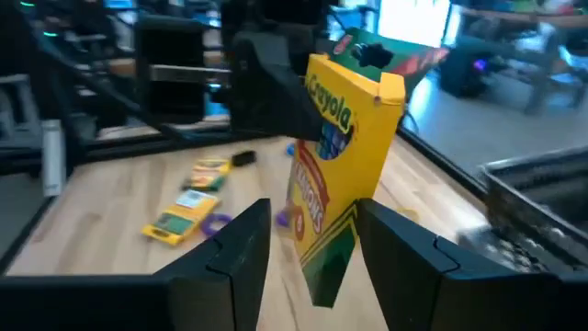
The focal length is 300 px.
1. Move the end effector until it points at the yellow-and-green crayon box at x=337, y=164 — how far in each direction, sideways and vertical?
right by 0.8 cm, up by 1.3 cm
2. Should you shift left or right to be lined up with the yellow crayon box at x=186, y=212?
left
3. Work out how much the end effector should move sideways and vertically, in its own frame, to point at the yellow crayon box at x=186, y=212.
left by 18.4 cm, down by 19.2 cm
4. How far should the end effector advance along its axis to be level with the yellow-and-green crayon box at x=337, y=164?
1.8 cm
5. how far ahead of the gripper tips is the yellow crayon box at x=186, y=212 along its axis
33.5 cm
